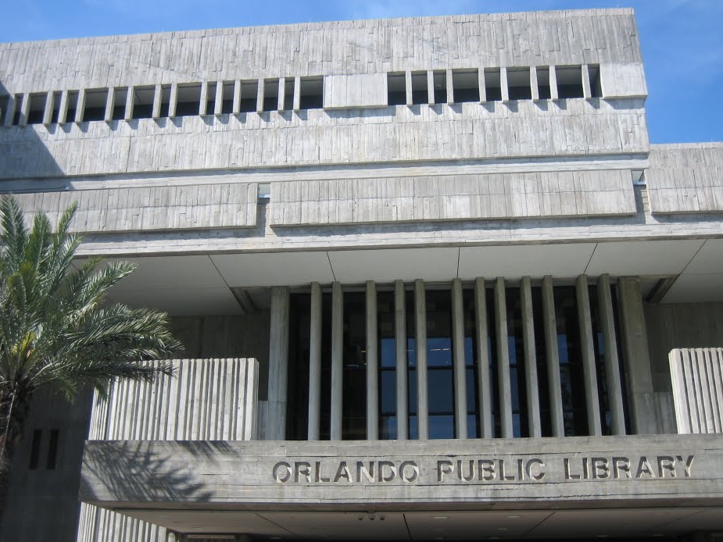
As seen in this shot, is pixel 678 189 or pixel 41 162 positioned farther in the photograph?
pixel 41 162

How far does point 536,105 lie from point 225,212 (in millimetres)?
9453

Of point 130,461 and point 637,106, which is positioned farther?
point 637,106

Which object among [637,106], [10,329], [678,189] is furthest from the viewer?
[637,106]

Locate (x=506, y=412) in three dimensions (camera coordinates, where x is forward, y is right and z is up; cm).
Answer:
(1934, 351, -344)

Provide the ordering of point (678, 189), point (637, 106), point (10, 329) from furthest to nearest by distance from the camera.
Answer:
point (637, 106)
point (678, 189)
point (10, 329)

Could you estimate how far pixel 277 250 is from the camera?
18581mm

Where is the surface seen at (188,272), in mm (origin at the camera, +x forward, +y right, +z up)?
(19867, -4317, -30)

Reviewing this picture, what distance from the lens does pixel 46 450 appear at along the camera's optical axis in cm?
2267

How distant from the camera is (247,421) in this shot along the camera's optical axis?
1622 centimetres

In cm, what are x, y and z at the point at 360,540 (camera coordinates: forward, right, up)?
(2021, -2, -685)

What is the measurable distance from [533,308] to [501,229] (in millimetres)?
3721

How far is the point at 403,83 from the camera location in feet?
76.5

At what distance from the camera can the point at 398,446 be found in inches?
557

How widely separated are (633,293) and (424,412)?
630 cm

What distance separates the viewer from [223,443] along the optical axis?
1436 centimetres

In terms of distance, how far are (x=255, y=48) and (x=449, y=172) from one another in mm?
7081

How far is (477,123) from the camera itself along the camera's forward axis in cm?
2214

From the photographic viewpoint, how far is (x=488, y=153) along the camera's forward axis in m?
21.8

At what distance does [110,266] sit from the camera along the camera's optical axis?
15495mm

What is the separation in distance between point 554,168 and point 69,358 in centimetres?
1352

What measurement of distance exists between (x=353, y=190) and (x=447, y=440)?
690cm

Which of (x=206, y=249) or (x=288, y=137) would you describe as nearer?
(x=206, y=249)
